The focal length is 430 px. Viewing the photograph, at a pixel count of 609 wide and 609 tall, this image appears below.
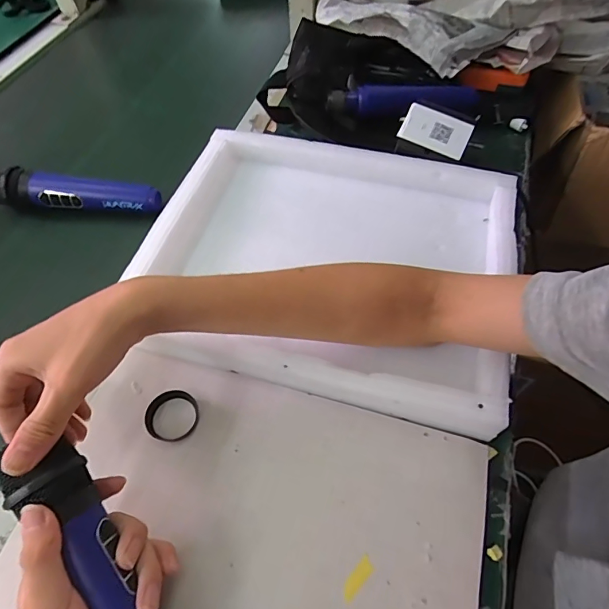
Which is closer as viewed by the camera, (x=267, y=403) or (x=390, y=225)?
(x=267, y=403)

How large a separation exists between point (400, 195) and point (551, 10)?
0.384m

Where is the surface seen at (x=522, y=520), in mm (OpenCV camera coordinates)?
(217, 216, 428)

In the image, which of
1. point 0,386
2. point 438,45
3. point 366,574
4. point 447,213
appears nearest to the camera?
point 0,386

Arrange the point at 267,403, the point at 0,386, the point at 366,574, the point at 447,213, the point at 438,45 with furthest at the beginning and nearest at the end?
the point at 438,45 > the point at 447,213 > the point at 267,403 > the point at 366,574 > the point at 0,386

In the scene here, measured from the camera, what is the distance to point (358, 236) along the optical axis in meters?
0.491

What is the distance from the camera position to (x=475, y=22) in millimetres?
598

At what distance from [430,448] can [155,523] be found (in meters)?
0.228

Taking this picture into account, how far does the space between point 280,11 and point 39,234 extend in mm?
687

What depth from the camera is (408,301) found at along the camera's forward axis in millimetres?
336

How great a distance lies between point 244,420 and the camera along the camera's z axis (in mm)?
375

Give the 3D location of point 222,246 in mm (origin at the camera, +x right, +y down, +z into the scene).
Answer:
(-88, -62, 461)

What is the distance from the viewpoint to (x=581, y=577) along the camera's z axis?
13.99 inches

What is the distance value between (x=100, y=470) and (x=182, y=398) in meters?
0.085

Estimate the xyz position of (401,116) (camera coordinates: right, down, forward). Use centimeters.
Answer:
(12.5, -24.4, 55.5)

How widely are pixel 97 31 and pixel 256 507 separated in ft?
3.135

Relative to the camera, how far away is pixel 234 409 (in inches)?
14.93

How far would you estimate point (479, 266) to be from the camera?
1.511ft

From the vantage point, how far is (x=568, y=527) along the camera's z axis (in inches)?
16.06

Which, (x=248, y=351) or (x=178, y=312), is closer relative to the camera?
(x=178, y=312)

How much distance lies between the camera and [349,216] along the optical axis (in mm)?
495

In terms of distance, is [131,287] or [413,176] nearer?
[131,287]

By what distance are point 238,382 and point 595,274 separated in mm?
288
